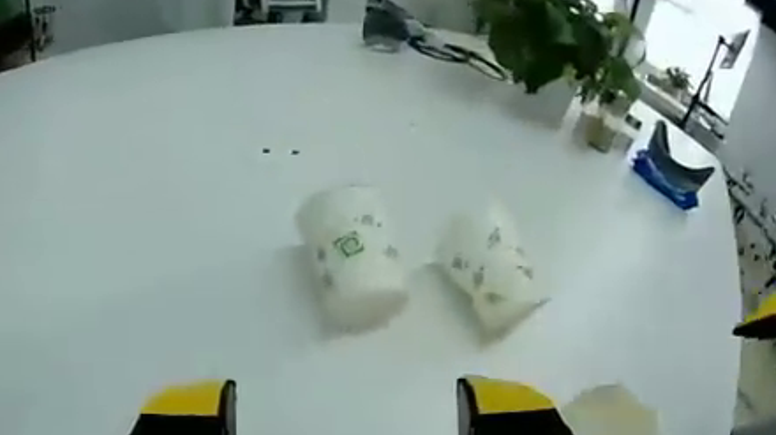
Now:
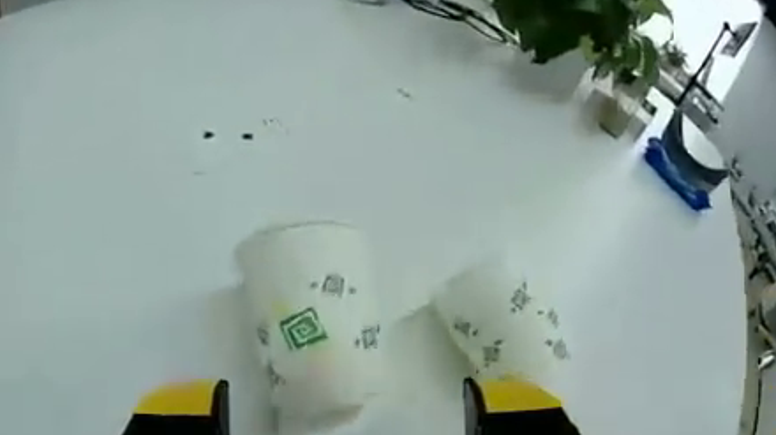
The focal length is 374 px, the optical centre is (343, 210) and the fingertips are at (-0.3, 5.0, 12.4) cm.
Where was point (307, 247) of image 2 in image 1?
[347, 201]
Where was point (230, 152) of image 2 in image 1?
[268, 163]
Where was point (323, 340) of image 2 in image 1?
[364, 251]
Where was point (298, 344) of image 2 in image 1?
[347, 254]
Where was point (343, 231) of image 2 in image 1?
[372, 193]
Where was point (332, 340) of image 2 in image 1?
[369, 251]
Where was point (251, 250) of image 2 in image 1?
[304, 210]
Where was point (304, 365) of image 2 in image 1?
[351, 268]
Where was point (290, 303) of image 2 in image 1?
[339, 232]
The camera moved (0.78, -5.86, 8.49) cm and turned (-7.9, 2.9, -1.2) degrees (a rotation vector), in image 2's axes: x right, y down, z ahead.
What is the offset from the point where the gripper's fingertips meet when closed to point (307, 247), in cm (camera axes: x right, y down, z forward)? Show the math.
Match in image 1: (347, 201)
Lens distortion: small
With the camera's turn undone = (347, 201) rotated by (7.9, -2.9, 1.2) degrees = (329, 149)
Shift in y = 149 − 247 = -98 px
Pixels from centre = 149 − 210 = -61 px
Depth = (focal length × move down − pixels from centre × move ahead) / shift = (374 × (-5.86) − (-61) × 8.49) / (-98) = (-2191.64 − (-517.89)) / (-98) = -1673.75 / (-98) = 17.1 cm
Right of the camera = (x − centre x) × depth / focal length = (307 − 343) × 17.1 / 374 = -1.6 cm
Down from the camera = (y − centre y) × depth / focal length = (247 − 210) × 17.1 / 374 = 1.7 cm
Offset = (right, down, depth) − fingertips = (-1.6, 1.7, 17.1) − (-0.3, 5.0, 12.4) = (-1.3, -3.3, 4.7) cm
Is that point where the fingertips would close? no
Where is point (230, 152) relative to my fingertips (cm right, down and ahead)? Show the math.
Match in image 1: (268, 163)
Lens distortion: small
With the camera's turn undone = (268, 163) rotated by (7.9, -2.9, 1.2) degrees = (247, 107)
Shift in y = 107 − 152 = -45 px
Pixels from centre = 107 − 210 = -103 px
Depth = (focal length × move down − pixels from centre × move ahead) / shift = (374 × (-5.86) − (-103) × 8.49) / (-45) = (-2191.64 − (-874.47)) / (-45) = -1317.17 / (-45) = 29.3 cm
Right of the camera ≈ -9.3 cm
Down from the camera ≈ -4.7 cm
Offset = (right, down, depth) − fingertips = (-9.3, -4.7, 29.3) − (-0.3, 5.0, 12.4) = (-9.0, -9.7, 16.9) cm
Is that point where the fingertips would close? no
